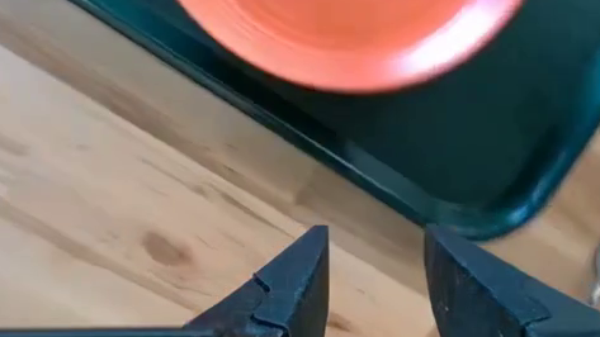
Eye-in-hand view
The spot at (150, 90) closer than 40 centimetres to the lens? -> yes
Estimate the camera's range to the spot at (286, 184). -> 29.3 centimetres
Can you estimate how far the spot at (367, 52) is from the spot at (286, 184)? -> 10.6 centimetres
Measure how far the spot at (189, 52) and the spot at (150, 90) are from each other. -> 4.0 centimetres
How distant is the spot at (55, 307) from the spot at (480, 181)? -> 31.5 centimetres
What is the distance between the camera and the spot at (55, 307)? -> 30.2 centimetres
